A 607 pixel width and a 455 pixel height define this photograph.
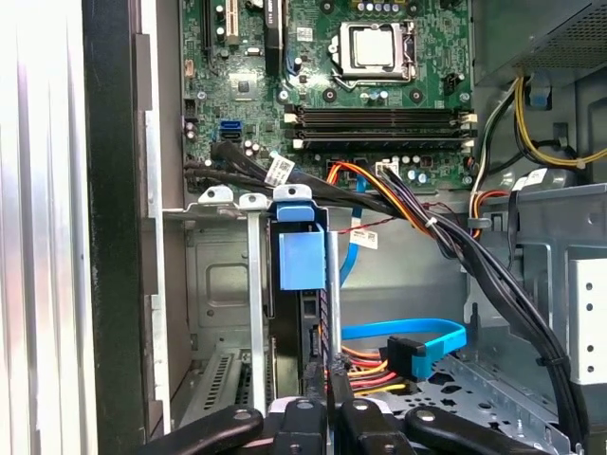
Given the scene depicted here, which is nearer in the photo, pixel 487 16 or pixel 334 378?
pixel 334 378

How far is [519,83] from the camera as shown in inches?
12.35

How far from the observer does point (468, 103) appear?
32.4 cm

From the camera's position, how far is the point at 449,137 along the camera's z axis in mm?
315

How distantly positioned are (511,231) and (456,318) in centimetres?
11.6

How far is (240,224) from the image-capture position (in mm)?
319

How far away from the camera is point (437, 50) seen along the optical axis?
1.053ft

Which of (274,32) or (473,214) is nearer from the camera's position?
(274,32)

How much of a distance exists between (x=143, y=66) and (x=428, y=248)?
272 mm

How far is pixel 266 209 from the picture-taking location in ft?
0.562

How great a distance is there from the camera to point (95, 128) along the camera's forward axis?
14.6cm

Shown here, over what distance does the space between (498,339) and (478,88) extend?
0.720 ft

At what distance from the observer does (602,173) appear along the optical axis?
319 mm

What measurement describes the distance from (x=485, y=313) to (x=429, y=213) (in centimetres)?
8.9

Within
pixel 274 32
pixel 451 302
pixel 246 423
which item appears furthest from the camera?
pixel 451 302

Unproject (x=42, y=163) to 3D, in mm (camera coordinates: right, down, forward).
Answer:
(-218, -58, 311)

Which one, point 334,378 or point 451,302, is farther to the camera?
point 451,302

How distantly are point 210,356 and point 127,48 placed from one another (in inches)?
9.67

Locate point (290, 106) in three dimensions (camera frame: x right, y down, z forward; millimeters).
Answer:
(-9, -97, 290)

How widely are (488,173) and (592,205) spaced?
0.129m

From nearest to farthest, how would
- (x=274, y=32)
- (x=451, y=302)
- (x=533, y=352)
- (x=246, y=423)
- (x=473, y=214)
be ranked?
(x=246, y=423) < (x=274, y=32) < (x=533, y=352) < (x=473, y=214) < (x=451, y=302)

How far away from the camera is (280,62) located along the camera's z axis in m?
0.261

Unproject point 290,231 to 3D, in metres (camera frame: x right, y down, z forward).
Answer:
(-0.005, 0.000, 0.172)
